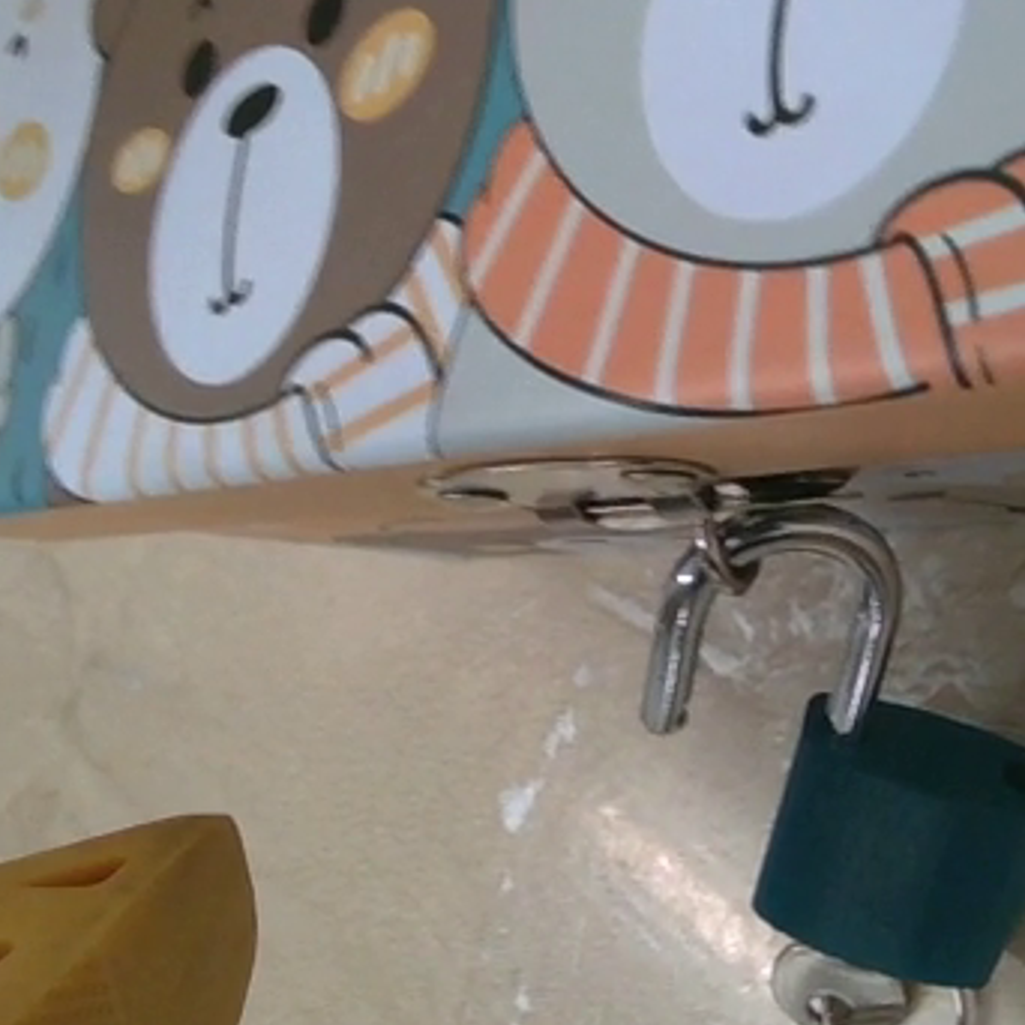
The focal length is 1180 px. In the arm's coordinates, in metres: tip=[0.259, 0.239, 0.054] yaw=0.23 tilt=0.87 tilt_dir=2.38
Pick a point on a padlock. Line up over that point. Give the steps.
Padlock: at (906, 831)
Spot straight below the gripper: (777, 852)
Gap right in the image ≈ 0.013 m
Gap up in the image ≈ 0.002 m
Image right, in the arm's axes = (cos(yaw), sin(yaw)) = (cos(0.23), sin(0.23)) = (0.974, 0.228)
Image up, in the arm's axes = (-sin(yaw), cos(yaw)) = (-0.228, 0.974)
Move = gap right · image right + gap up · image up = 0.013 · (0.974, 0.228) + 0.002 · (-0.228, 0.974) = (0.012, 0.005) m
New position = tip + move = (0.259, 0.239) + (0.012, 0.005) = (0.271, 0.244) m
Distance to move = √(0.012² + 0.005²) = 0.013 m
Lined up before moving (within 0.02 m)? 0.013 < 0.02, so yes
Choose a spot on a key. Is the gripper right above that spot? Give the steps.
Key: at (876, 1014)
Spot straight below the gripper: (777, 852)
Gap right in the image ≈ -0.002 m
Gap up in the image ≈ -0.019 m
Image right, in the arm's axes = (cos(yaw), sin(yaw)) = (cos(0.23), sin(0.23)) = (0.974, 0.228)
Image up, in the arm's axes = (-sin(yaw), cos(yaw)) = (-0.228, 0.974)
Move = gap right · image right + gap up · image up = -0.002 · (0.974, 0.228) + (-0.019) · (-0.228, 0.974) = (0.002, -0.019) m
New position = tip + move = (0.259, 0.239) + (0.002, -0.019) = (0.261, 0.220) m
Distance to move = √(0.002² + (-0.019)²) = 0.019 m
Lined up (within 0.02 m)? 0.019 < 0.02, so yes
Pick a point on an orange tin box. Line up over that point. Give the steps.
Orange tin box: at (918, 91)
Spot straight below the gripper: (777, 852)
Gap right in the image ≈ 0.036 m
Gap up in the image ≈ 0.042 m
Image right, in the arm's axes = (cos(yaw), sin(yaw)) = (cos(0.23), sin(0.23)) = (0.974, 0.228)
Image up, in the arm's axes = (-sin(yaw), cos(yaw)) = (-0.228, 0.974)
Move = gap right · image right + gap up · image up = 0.036 · (0.974, 0.228) + 0.042 · (-0.228, 0.974) = (0.025, 0.049) m
New position = tip + move = (0.259, 0.239) + (0.025, 0.049) = (0.284, 0.288) m
Distance to move = √(0.025² + 0.049²) = 0.055 m
Lined up before moving (within 0.02 m)? 0.055 ≥ 0.02, so no
